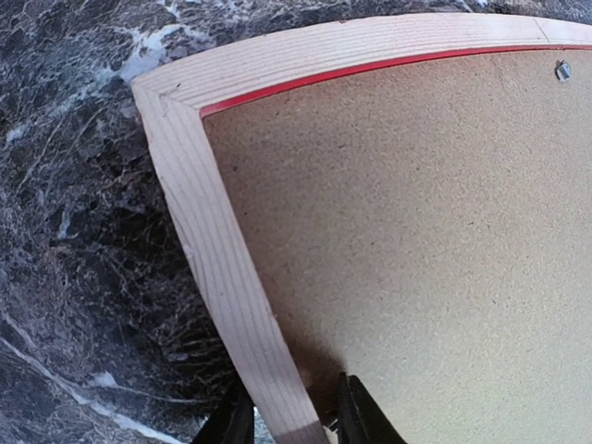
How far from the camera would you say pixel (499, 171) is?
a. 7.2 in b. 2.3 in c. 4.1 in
c
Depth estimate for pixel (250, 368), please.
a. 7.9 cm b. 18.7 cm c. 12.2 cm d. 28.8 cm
a
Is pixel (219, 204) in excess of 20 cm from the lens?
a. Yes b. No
b
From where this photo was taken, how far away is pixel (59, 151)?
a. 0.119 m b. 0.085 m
b
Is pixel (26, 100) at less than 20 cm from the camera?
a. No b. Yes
b
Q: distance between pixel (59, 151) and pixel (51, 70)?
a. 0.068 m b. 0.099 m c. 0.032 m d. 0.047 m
c
